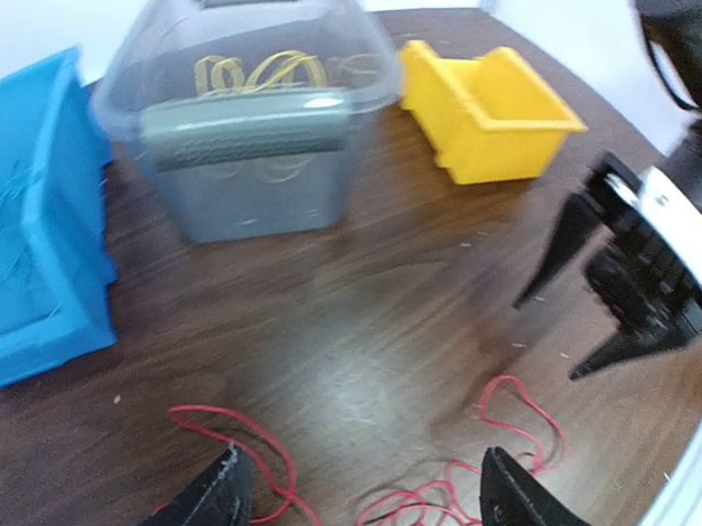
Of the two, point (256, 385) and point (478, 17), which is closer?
point (256, 385)

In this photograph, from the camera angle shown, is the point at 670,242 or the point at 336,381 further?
the point at 336,381

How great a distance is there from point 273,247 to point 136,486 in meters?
0.192

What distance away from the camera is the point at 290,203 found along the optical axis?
24.6cm

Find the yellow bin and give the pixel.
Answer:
(487, 106)

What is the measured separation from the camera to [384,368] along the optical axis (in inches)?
9.30

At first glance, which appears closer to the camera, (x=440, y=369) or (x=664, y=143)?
(x=440, y=369)

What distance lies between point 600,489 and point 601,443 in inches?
1.40

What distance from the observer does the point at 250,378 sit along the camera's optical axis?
22.4 cm

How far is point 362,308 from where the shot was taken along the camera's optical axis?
0.843ft

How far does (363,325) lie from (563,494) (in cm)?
18.8

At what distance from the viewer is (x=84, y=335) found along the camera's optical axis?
18.1cm

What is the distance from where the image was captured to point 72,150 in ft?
0.679

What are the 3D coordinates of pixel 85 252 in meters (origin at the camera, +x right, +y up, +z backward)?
(-0.174, 0.008, -0.206)

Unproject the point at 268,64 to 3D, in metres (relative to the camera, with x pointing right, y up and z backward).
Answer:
(-0.087, 0.206, -0.349)

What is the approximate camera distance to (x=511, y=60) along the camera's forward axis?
1.120ft

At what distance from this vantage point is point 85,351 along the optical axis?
0.643 ft

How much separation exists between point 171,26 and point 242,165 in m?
0.196
